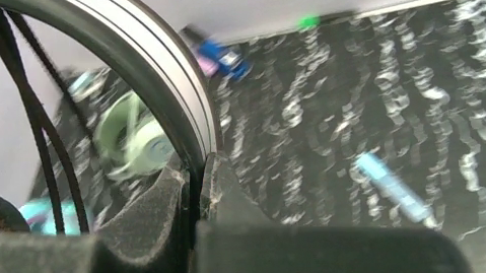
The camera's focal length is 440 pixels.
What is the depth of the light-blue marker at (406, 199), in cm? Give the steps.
Actual size ≈ 13.6 cm
Endpoints: (360, 155), (434, 227)
Size in pixels = √((434 - 360)² + (227 - 155)²) = 103 px
Distance = focal length · actual size / size in pixels = 440 · 13.6 / 103 = 58.1 cm
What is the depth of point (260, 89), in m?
0.794
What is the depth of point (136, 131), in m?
0.754
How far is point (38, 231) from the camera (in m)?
0.781
